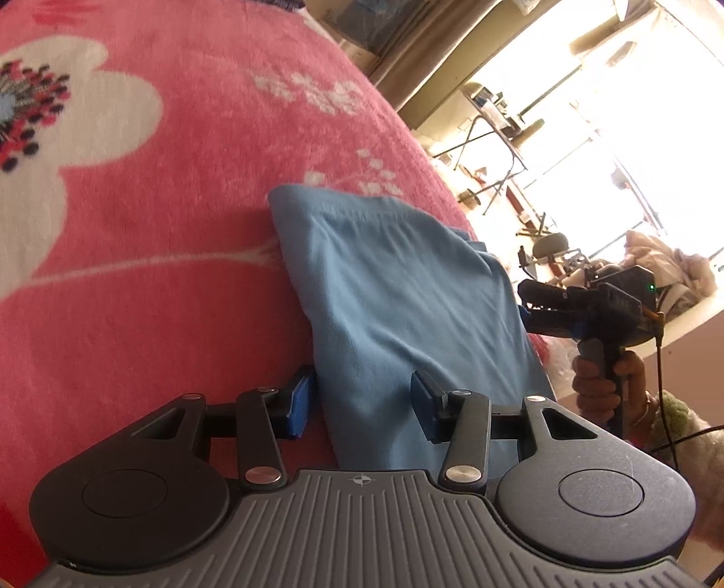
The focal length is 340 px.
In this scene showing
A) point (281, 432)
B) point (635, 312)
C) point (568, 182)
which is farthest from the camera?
point (568, 182)

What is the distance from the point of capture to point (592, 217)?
7.307 feet

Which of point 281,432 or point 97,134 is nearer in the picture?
point 281,432

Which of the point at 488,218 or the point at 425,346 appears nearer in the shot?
the point at 425,346

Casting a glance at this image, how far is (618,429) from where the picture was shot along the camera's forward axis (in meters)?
0.250

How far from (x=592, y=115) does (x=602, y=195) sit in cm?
67.9

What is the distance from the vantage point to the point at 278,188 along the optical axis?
18.1 centimetres

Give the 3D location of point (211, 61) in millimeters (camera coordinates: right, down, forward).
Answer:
(-138, -215, 229)

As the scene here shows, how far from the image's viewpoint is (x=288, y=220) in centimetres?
17.4

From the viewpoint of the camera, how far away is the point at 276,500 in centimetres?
5.6

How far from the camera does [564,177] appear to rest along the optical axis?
232.0 centimetres

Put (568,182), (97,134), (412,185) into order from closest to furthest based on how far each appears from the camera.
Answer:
(97,134) → (412,185) → (568,182)

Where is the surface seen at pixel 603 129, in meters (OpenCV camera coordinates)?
(1.955, -1.376, 1.989)

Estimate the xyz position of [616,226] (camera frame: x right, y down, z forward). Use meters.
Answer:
(2.007, -0.570, 2.096)

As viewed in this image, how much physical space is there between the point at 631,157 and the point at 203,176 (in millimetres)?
2986

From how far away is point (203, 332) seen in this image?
0.138 meters

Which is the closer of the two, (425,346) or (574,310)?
(425,346)

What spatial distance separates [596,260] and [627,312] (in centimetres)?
166.5

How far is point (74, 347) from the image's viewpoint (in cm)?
9.7

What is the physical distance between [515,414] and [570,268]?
187.3 cm

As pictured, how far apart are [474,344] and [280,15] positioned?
575mm

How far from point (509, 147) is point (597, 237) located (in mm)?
1353

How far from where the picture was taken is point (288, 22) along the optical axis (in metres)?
0.398
